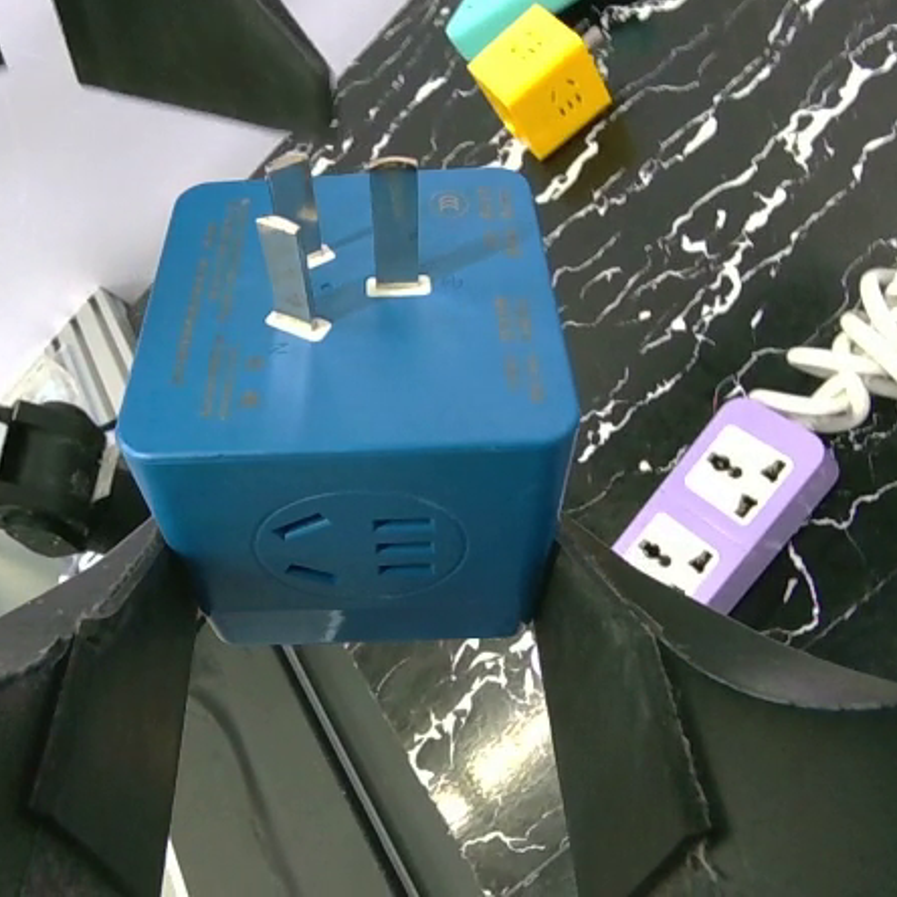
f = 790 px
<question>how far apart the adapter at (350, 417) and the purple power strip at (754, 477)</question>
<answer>29.0 cm</answer>
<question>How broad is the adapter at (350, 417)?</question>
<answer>5.8 cm</answer>
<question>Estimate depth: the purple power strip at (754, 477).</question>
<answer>33.7 cm</answer>
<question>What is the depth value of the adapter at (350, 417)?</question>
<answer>10.0 cm</answer>
